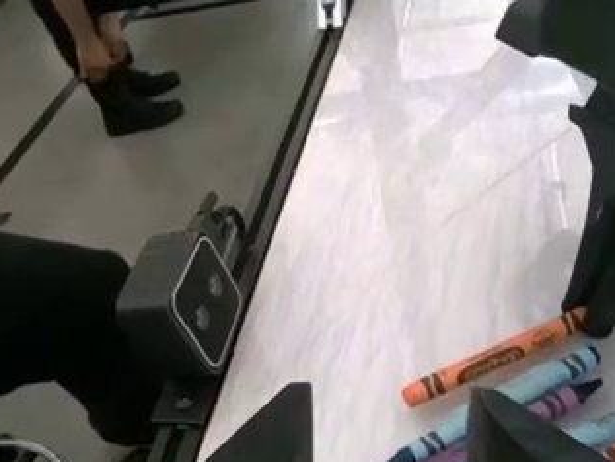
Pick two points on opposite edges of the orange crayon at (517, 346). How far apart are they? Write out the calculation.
Real span ≈ 7.8 cm
Edges: (403, 398), (583, 318)
Apparent span = √((583 − 403)² + (398 − 318)²) = 197 px
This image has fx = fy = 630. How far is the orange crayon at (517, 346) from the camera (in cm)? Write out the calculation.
Distance = focal length × real span / apparent span = 630 × 7.8 / 197 = 24.9 cm
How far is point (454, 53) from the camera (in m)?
0.425
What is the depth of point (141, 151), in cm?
188.1
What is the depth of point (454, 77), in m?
0.404
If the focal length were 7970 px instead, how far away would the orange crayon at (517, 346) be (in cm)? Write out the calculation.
Distance = focal length × real span / apparent span = 7970 × 7.8 / 197 = 315.6 cm
